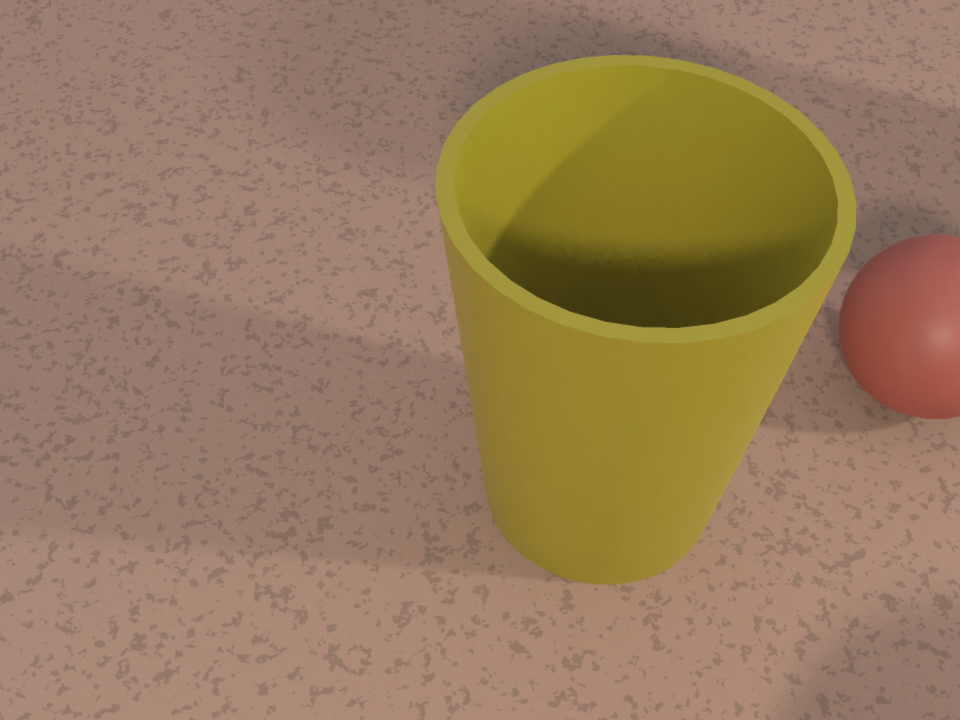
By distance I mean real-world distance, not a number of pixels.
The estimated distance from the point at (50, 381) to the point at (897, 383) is 18.7 cm.
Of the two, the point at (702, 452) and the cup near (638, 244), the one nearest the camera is the point at (702, 452).
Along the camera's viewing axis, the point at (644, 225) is 26.6 cm out.
